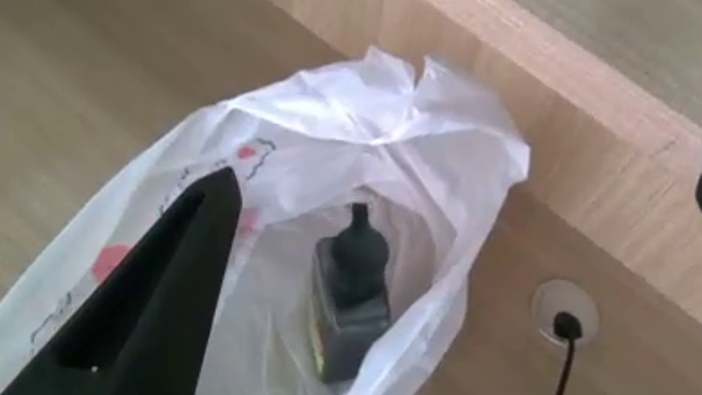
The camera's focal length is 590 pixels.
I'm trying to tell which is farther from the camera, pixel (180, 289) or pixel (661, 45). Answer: pixel (661, 45)
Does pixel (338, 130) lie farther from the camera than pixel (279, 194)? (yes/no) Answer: no
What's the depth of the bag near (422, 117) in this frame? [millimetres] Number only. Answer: 330
